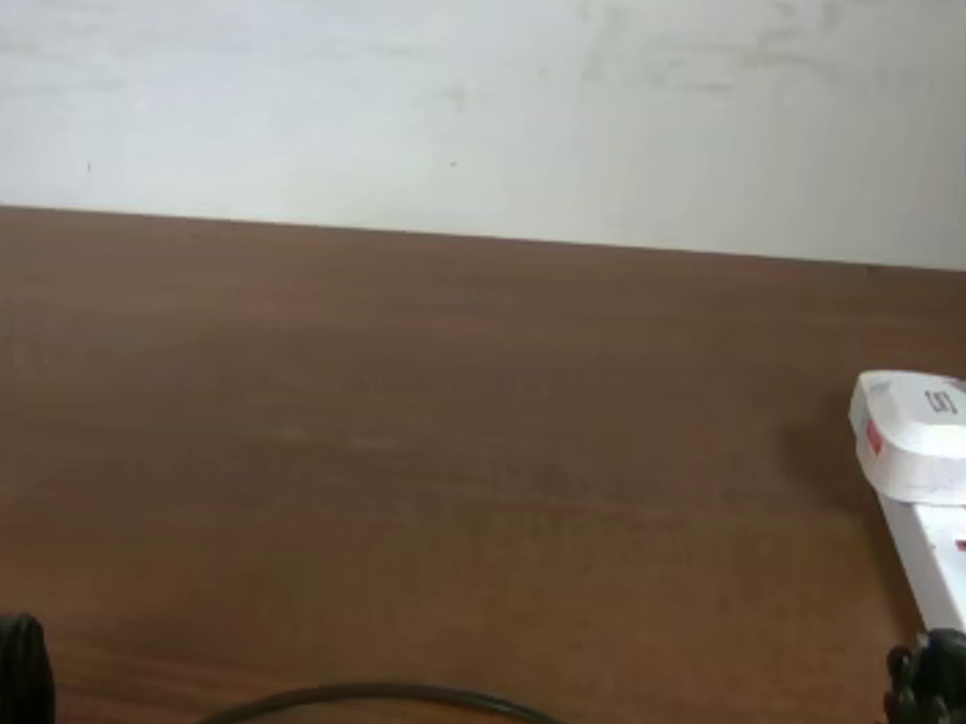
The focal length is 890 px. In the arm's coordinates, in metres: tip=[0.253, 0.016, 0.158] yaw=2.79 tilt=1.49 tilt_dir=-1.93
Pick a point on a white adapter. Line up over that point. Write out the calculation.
White adapter: pixel (961, 462)
Going straight down, the gripper lands: below the image
Error right in the image: about 0.180 m
Error up in the image: about 0.206 m
Image right, in the arm's axes = (cos(yaw), sin(yaw)) = (cos(2.79), sin(2.79)) = (-0.939, 0.344)
Image up, in the arm's axes = (-sin(yaw), cos(yaw)) = (-0.344, -0.939)
Move = error right * image right + error up * image up = 0.180 * (-0.939, 0.344) + 0.206 * (-0.344, -0.939) = (-0.240, -0.132) m
Goal = tip + move = (0.253, 0.016) + (-0.240, -0.132) = (0.013, -0.116) m
Length of the move = sqrt((-0.240)^2 + (-0.132)^2) = 0.274 m
Already lined up (within 0.02 m)? 0.274 >= 0.02, so no
